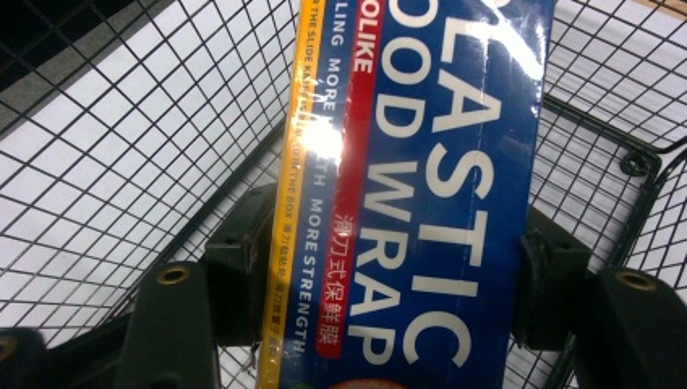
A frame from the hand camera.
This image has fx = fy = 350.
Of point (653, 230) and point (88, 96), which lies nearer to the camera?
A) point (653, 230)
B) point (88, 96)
A)
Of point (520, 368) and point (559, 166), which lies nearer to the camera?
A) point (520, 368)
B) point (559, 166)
A)
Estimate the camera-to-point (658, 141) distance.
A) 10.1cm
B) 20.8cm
B)
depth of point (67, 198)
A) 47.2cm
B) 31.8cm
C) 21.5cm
C)
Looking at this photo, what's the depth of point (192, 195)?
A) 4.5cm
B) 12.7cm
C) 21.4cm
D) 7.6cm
C)
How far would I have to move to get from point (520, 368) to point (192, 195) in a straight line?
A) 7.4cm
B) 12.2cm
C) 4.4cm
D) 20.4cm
D)
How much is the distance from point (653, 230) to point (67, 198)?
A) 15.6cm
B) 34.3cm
B)
